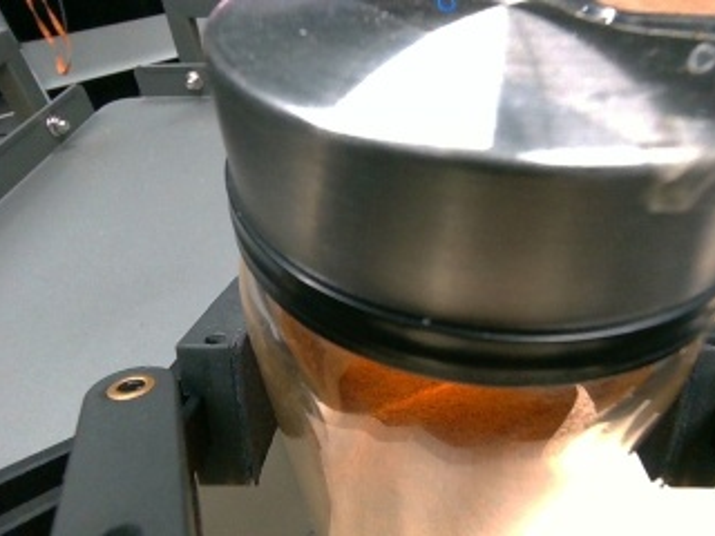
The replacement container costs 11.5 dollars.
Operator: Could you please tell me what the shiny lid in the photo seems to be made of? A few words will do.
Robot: Brushed silver-coloured metal
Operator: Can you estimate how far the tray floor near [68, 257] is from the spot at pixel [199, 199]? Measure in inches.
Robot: 2.2
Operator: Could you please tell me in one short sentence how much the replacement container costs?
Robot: The replacement container costs 11.5 dollars.
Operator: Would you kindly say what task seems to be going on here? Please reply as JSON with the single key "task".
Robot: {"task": "gripping or handling a container"}
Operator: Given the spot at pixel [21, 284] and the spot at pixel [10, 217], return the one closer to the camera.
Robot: spot at pixel [21, 284]
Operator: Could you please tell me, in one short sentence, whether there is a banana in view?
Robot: No, there is no banana in view.
